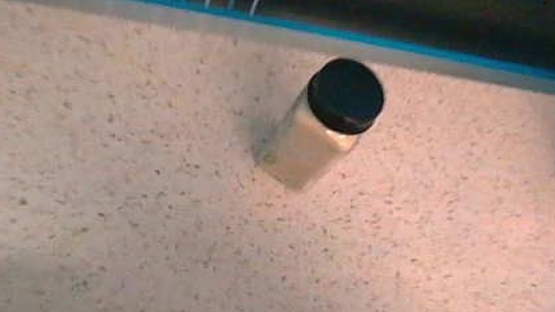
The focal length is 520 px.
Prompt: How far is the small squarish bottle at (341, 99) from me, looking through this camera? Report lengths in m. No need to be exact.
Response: 0.28 metres

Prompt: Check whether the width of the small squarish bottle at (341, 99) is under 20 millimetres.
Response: no

